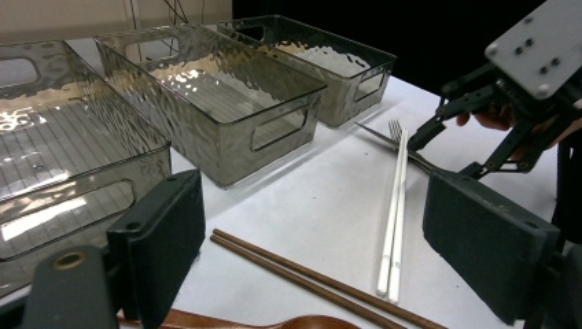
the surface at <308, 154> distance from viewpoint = 365 mm
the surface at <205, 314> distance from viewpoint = 204 mm
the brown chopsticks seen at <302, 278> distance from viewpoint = 231 mm
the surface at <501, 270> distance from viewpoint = 63 mm
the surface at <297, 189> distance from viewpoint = 314 mm
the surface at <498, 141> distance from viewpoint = 452 mm
